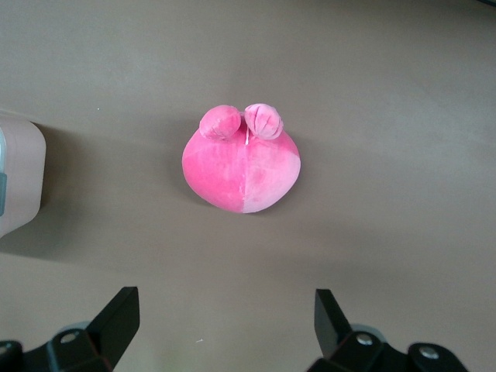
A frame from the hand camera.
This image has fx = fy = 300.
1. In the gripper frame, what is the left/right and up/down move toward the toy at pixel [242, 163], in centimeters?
0.2 to the right; 6.3 up
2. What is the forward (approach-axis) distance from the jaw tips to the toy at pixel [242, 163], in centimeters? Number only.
26.8
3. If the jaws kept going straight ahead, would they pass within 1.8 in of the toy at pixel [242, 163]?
no
